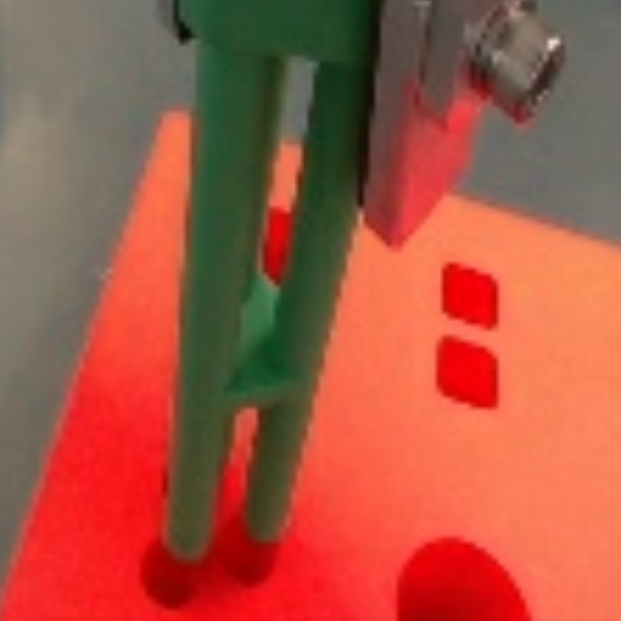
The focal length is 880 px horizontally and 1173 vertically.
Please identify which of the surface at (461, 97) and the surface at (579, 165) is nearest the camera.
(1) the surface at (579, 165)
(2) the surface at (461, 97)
(2)
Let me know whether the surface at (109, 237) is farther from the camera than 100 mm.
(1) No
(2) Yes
(2)
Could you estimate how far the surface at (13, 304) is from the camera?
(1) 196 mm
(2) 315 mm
(2)
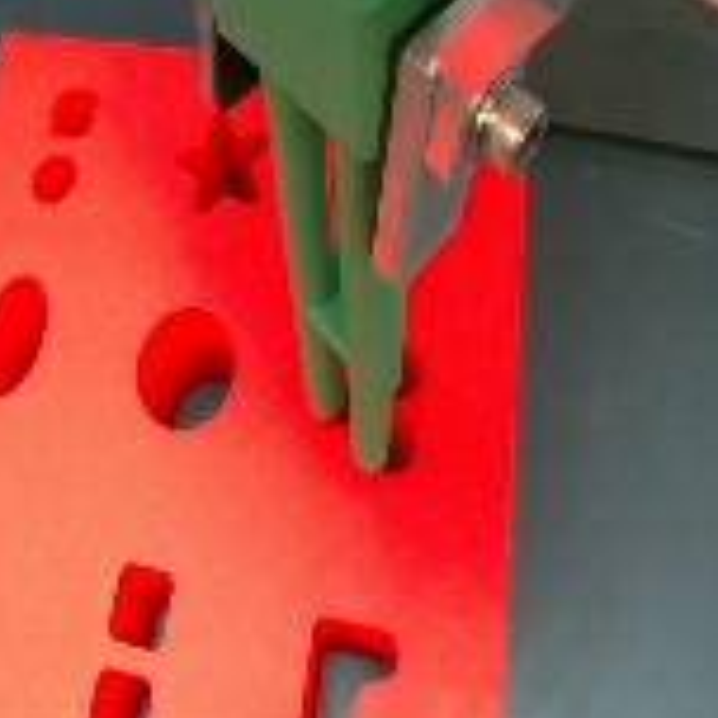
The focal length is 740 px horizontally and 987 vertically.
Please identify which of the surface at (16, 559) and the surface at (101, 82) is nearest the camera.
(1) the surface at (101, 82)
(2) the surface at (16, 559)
(2)
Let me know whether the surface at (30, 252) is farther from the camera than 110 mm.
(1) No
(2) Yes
(2)
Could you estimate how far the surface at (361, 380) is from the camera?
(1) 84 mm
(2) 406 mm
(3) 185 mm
(3)
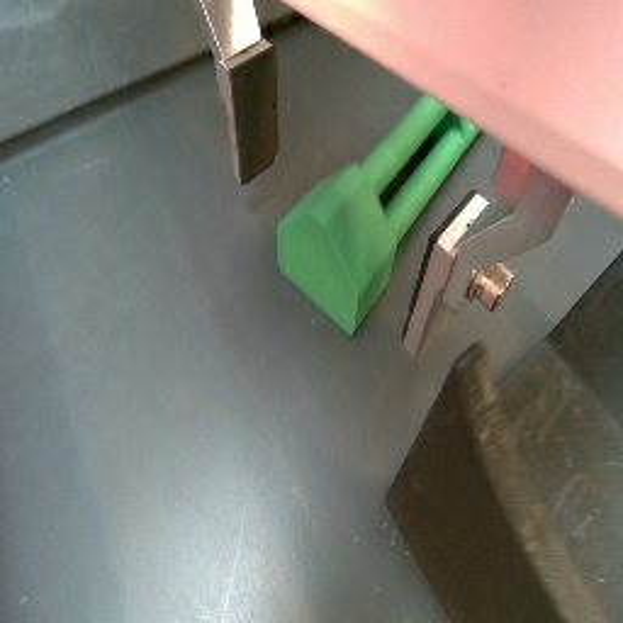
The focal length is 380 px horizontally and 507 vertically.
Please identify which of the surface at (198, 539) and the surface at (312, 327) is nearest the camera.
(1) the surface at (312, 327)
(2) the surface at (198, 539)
(2)
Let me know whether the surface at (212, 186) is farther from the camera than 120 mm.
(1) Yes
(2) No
(1)
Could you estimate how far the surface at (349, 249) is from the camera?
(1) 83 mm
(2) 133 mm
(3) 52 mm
(2)
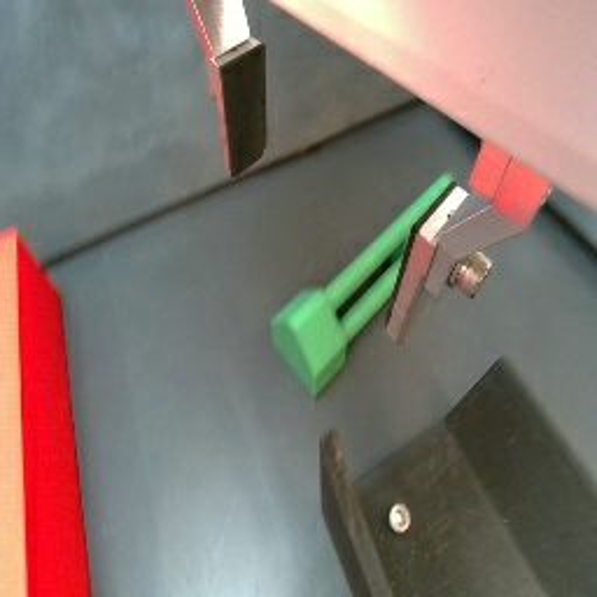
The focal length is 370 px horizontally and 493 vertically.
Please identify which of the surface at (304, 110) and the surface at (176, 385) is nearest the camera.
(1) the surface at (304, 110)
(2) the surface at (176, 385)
(2)
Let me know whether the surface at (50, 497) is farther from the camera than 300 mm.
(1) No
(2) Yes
(1)
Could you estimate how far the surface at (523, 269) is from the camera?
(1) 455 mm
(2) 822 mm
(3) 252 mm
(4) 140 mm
(3)
